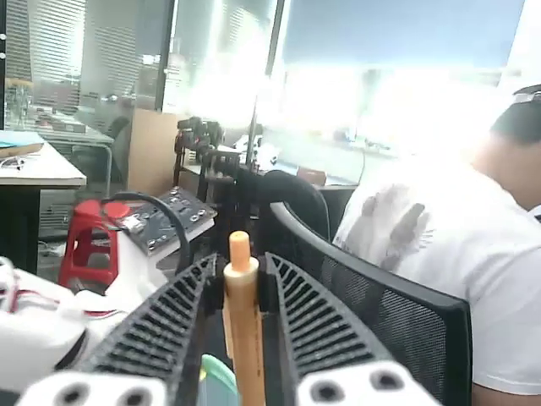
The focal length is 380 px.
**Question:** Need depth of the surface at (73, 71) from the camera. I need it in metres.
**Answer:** Approximately 2.235 m

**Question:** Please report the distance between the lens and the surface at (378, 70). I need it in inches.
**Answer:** Approximately 85.5 in

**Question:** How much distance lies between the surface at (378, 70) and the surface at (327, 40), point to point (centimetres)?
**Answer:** Approximately 39.2 cm

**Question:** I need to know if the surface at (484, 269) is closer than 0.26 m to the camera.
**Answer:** No

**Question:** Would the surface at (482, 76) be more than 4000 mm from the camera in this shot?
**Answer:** No

